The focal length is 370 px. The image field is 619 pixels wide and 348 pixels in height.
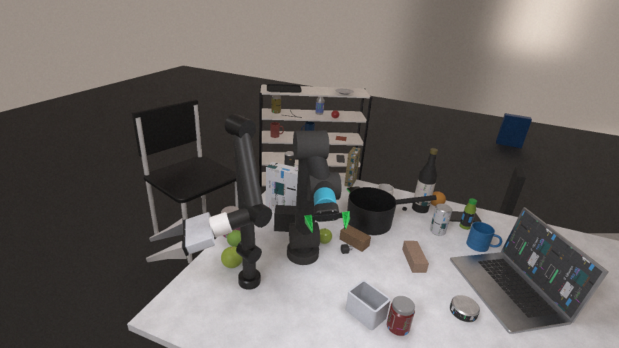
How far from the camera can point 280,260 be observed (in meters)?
1.338

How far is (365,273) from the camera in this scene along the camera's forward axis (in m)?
1.308

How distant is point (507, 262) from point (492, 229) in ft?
0.432

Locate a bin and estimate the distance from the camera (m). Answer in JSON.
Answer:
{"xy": [372, 300], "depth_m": 1.161}

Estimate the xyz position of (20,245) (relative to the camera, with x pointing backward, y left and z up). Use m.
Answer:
(-2.285, 1.795, -0.444)

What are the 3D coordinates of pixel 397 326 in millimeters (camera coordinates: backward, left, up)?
(-1061, -254, -441)

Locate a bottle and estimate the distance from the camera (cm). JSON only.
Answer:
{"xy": [426, 183], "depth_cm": 160.6}

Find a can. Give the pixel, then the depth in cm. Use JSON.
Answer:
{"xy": [464, 308], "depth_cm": 114.2}

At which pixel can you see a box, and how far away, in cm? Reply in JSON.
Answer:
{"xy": [415, 257], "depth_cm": 133.4}

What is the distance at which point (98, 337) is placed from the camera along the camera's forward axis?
5.740 ft

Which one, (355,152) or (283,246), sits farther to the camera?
(355,152)

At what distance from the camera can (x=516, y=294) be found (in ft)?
4.077

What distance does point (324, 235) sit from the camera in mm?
1408

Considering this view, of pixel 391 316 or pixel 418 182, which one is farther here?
pixel 418 182

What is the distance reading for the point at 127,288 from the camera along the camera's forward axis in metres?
2.032

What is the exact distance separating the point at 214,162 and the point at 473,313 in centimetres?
180.0

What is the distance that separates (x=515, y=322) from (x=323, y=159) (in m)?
0.777

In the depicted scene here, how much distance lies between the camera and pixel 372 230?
1.496 meters

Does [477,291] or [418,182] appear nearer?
[477,291]

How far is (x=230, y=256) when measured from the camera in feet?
4.104

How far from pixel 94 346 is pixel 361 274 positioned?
1328 millimetres
